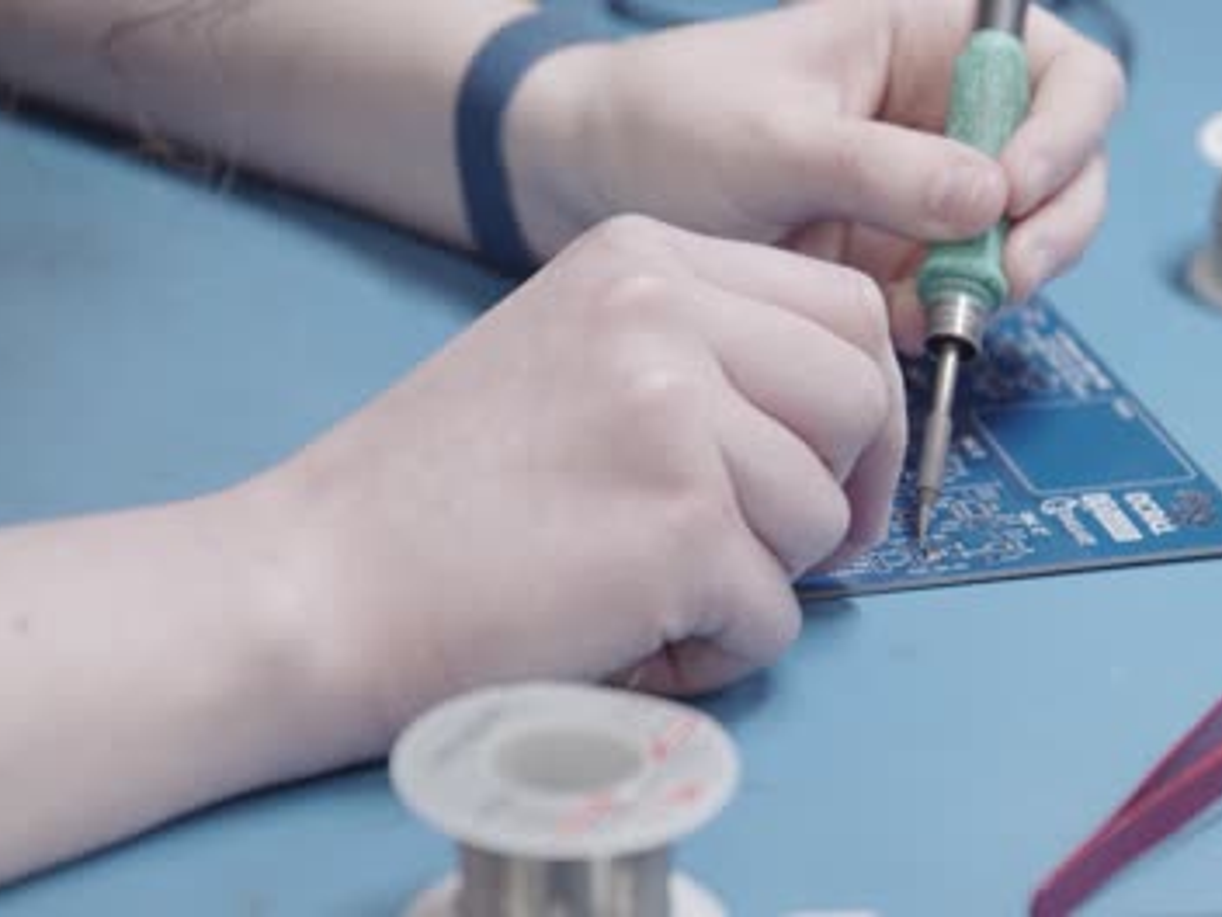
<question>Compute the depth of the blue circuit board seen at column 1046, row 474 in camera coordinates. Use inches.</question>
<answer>24.7 in</answer>
